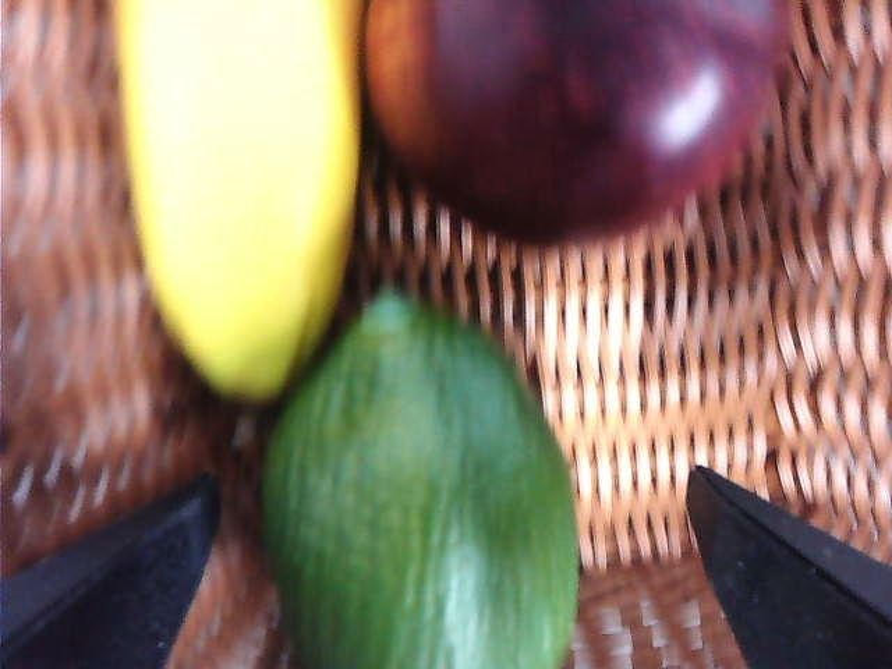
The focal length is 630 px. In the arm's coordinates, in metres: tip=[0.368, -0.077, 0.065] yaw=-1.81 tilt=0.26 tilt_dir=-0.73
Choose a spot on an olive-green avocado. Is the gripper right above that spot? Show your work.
Olive-green avocado: at (420, 488)
Spot straight below the gripper: (461, 487)
Gap right in the picture ≈ -0.009 m
Gap up in the picture ≈ 0.008 m
Picture right, in the arm's axes = (cos(yaw), sin(yaw)) = (cos(-1.81), sin(-1.81)) = (-0.237, -0.972)
Picture up, in the arm's axes = (-sin(yaw), cos(yaw)) = (0.972, -0.237)
Move = gap right × picture right + gap up × picture up = -0.009 × (-0.237, -0.972) + 0.008 × (0.972, -0.237) = (0.010, 0.007) m
Target = tip + move = (0.368, -0.077) + (0.010, 0.007) = (0.378, -0.070) m
Length of the move = √(0.010² + 0.007²) = 0.012 m
Lined up (within 0.02 m)? 0.012 < 0.02, so yes
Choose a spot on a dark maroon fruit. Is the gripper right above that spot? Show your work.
Dark maroon fruit: at (572, 98)
Spot straight below the gripper: (461, 487)
Gap right in the picture ≈ 0.013 m
Gap up in the picture ≈ 0.067 m
Picture right, in the arm's axes = (cos(yaw), sin(yaw)) = (cos(-1.81), sin(-1.81)) = (-0.237, -0.972)
Picture up, in the arm's axes = (-sin(yaw), cos(yaw)) = (0.972, -0.237)
Move = gap right × picture right + gap up × picture up = 0.013 × (-0.237, -0.972) + 0.067 × (0.972, -0.237) = (0.062, -0.029) m
Target = tip + move = (0.368, -0.077) + (0.062, -0.029) = (0.430, -0.106) m
Length of the move = √(0.062² + (-0.029)²) = 0.068 m
Lined up (within 0.02 m)? 0.068 ≥ 0.02, so no
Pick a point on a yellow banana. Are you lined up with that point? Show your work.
Yellow banana: at (239, 183)
Spot straight below the gripper: (461, 487)
Gap right in the picture ≈ -0.036 m
Gap up in the picture ≈ 0.056 m
Picture right, in the arm's axes = (cos(yaw), sin(yaw)) = (cos(-1.81), sin(-1.81)) = (-0.237, -0.972)
Picture up, in the arm's axes = (-sin(yaw), cos(yaw)) = (0.972, -0.237)
Move = gap right × picture right + gap up × picture up = -0.036 × (-0.237, -0.972) + 0.056 × (0.972, -0.237) = (0.063, 0.022) m
Target = tip + move = (0.368, -0.077) + (0.063, 0.022) = (0.431, -0.055) m
Length of the move = √(0.063² + 0.022²) = 0.067 m
Lined up (within 0.02 m)? 0.067 ≥ 0.02, so no
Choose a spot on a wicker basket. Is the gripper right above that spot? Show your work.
Wicker basket: at (669, 363)
Spot straight below the gripper: (461, 487)
Gap right in the picture ≈ 0.059 m
Gap up in the picture ≈ 0.016 m
Picture right, in the arm's axes = (cos(yaw), sin(yaw)) = (cos(-1.81), sin(-1.81)) = (-0.237, -0.972)
Picture up, in the arm's axes = (-sin(yaw), cos(yaw)) = (0.972, -0.237)
Move = gap right × picture right + gap up × picture up = 0.059 × (-0.237, -0.972) + 0.016 × (0.972, -0.237) = (0.002, -0.061) m
Target = tip + move = (0.368, -0.077) + (0.002, -0.061) = (0.370, -0.138) m
Length of the move = √(0.002² + (-0.061)²) = 0.061 m
Lined up (within 0.02 m)? 0.061 ≥ 0.02, so no
